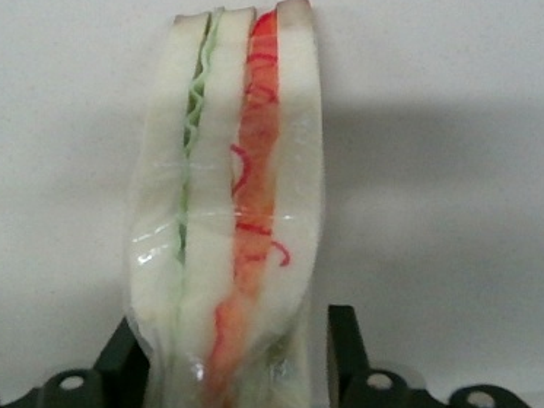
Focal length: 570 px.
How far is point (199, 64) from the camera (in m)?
0.16
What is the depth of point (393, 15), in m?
0.19
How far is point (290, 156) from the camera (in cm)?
14.2
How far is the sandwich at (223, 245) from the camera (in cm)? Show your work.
Actual span ≈ 4.6 cm
Endpoints: (127, 241), (317, 250)
Span in the image = √((317 - 127)² + (250 - 241)²) = 190 px
Distance from the camera = focal length × actual span / span in the image = 570 × 4.6 / 190 = 13.8 cm
